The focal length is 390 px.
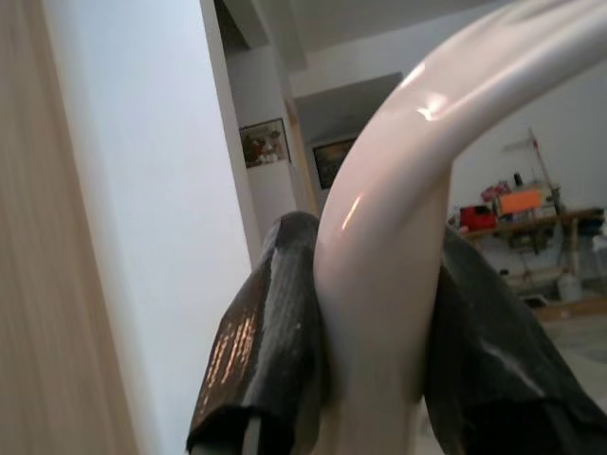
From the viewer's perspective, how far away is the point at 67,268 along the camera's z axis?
0.962 metres

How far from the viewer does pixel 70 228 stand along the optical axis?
100.0cm

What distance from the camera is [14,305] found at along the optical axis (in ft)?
2.704

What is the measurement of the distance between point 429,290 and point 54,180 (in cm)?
114.2

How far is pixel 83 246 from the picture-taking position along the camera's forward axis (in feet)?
3.381

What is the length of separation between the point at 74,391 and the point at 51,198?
47.4 cm

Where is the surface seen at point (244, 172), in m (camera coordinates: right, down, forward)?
(-0.175, -0.150, 1.113)

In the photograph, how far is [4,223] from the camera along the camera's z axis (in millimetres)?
836

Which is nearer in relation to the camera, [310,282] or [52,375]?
[310,282]

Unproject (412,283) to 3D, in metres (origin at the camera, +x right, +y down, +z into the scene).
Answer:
(0.017, 0.009, 0.059)

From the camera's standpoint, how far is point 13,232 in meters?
0.850

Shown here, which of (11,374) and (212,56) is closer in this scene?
(11,374)

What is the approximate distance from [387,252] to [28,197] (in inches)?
42.39

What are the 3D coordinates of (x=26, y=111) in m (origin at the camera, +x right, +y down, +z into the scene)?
(-0.687, -0.277, 0.942)

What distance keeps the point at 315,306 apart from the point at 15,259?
3.332ft

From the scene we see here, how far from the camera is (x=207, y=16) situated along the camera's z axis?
1.105 meters

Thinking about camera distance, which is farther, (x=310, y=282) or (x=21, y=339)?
(x=21, y=339)

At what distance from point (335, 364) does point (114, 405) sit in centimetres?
115.7

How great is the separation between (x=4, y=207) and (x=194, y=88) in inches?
20.57

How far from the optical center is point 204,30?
1.023 metres

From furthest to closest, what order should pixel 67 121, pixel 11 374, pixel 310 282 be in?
pixel 67 121
pixel 11 374
pixel 310 282

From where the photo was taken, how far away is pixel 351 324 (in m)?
0.062

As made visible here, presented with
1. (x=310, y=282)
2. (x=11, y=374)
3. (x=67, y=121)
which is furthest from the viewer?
(x=67, y=121)
